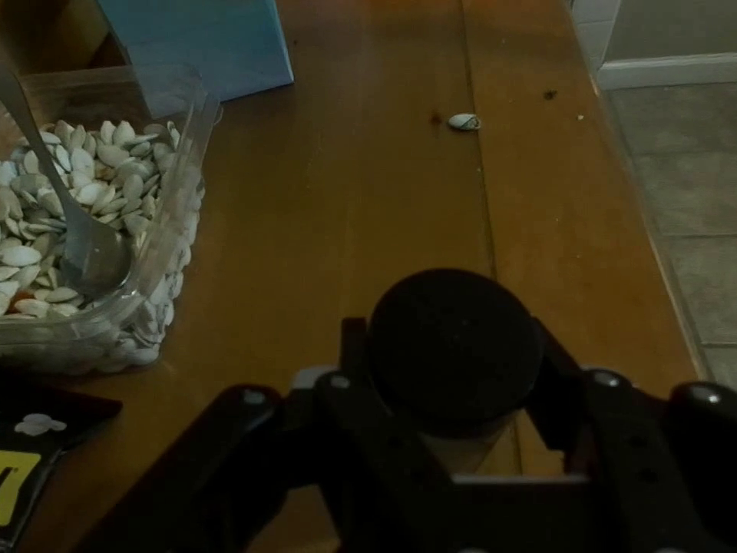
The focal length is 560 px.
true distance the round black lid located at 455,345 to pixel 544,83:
308 mm
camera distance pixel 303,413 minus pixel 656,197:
-1349 mm
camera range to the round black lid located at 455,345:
136 mm
